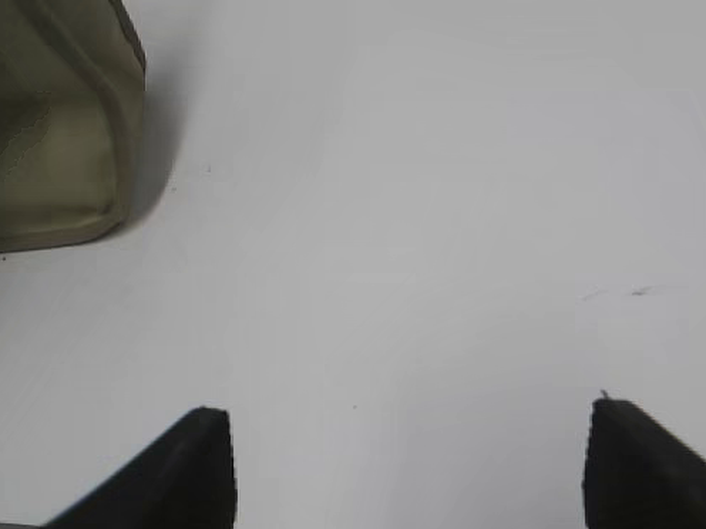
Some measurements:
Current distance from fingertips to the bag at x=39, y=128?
I estimate 32 centimetres.
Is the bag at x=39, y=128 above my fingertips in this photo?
Yes.
